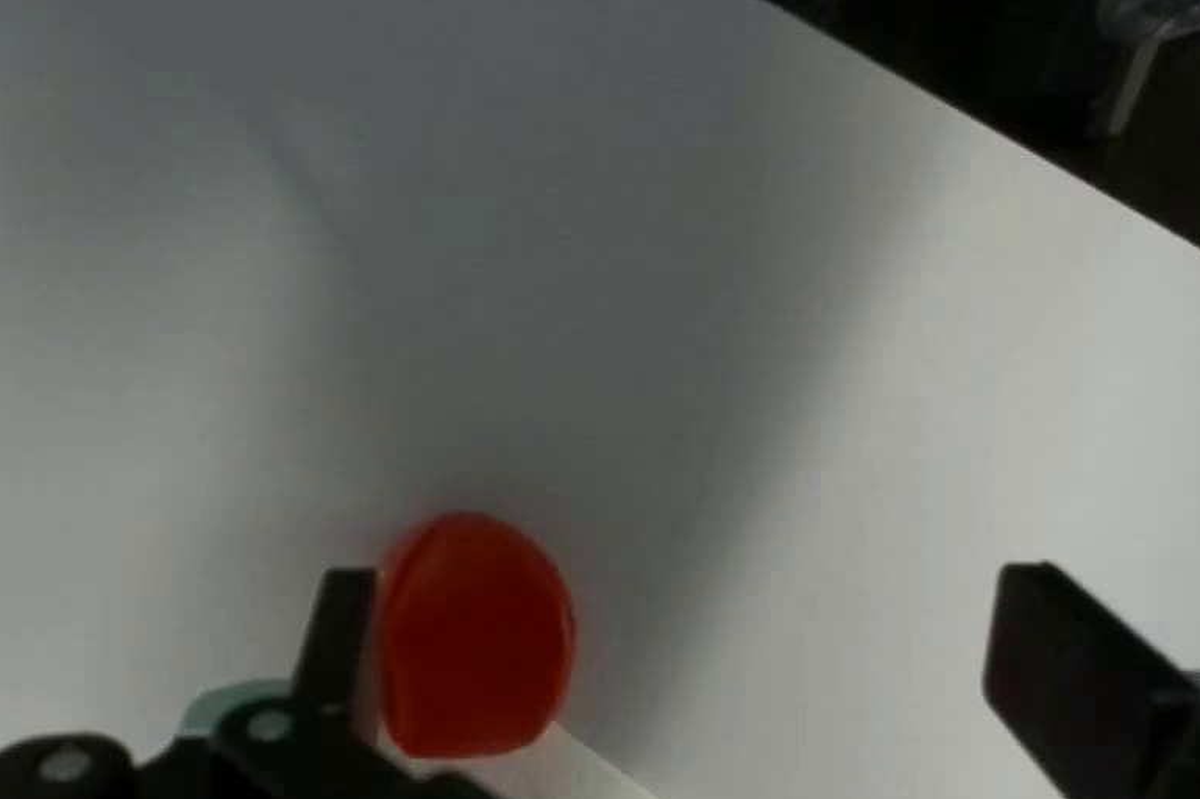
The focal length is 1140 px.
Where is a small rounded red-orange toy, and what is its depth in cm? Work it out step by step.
Location: (475, 617)
Endpoints: (475, 512), (475, 756)
Apparent size = 756 - 512 = 244 px
Physical size ~ 5.9 cm
Distance = focal length * physical size / apparent size = 1140 * 5.9 / 244 = 27.6 cm
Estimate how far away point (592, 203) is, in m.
0.293
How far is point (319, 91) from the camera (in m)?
0.281
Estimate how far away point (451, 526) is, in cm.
28.7
